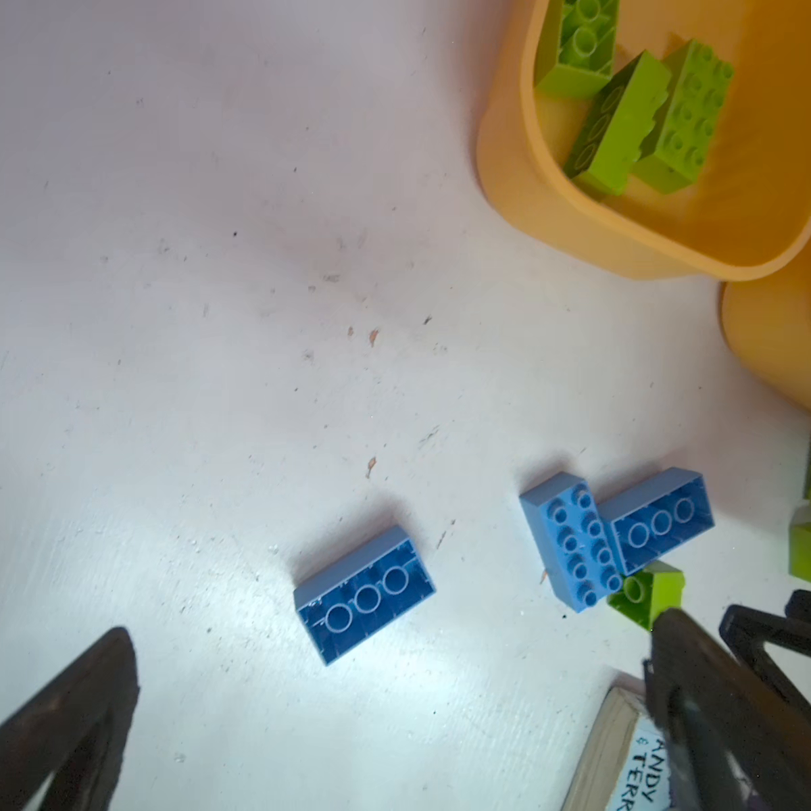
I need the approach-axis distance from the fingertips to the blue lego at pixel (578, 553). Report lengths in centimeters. 12.3 cm
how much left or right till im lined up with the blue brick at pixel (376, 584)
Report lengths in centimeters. 1.2 cm to the right
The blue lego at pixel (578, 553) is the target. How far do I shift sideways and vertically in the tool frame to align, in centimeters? 12.4 cm to the right, 9.4 cm down
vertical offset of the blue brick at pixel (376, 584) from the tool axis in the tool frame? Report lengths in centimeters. 9.0 cm down
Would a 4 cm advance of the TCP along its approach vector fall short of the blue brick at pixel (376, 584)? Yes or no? yes
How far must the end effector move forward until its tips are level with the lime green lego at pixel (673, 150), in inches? 8.1 in
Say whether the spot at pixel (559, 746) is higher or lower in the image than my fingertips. lower
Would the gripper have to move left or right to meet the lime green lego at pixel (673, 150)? right
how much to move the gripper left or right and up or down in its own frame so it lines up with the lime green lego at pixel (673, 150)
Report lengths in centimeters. 17.1 cm to the right, 8.9 cm up
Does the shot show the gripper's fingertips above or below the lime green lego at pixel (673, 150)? below
